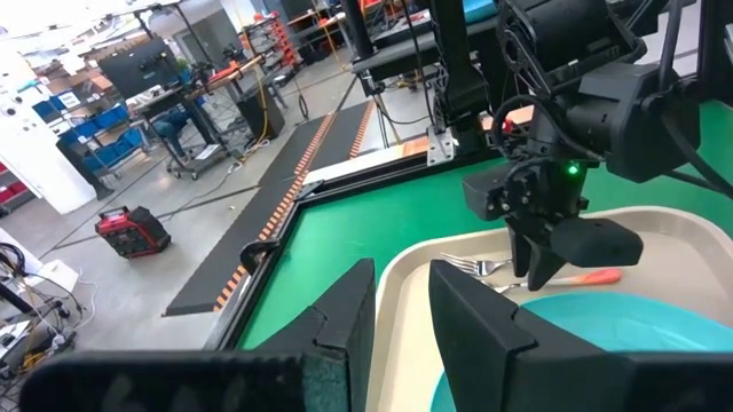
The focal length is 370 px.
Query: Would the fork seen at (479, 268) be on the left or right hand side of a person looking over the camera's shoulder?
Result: Right
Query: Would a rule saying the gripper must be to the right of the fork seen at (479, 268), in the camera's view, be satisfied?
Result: No
